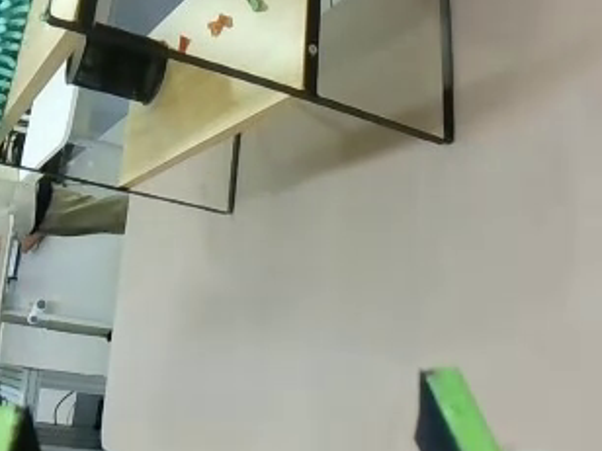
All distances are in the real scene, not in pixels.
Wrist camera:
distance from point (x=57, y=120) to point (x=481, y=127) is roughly 1608 mm
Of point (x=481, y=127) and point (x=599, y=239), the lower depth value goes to point (x=599, y=239).
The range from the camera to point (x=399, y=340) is 618 mm.
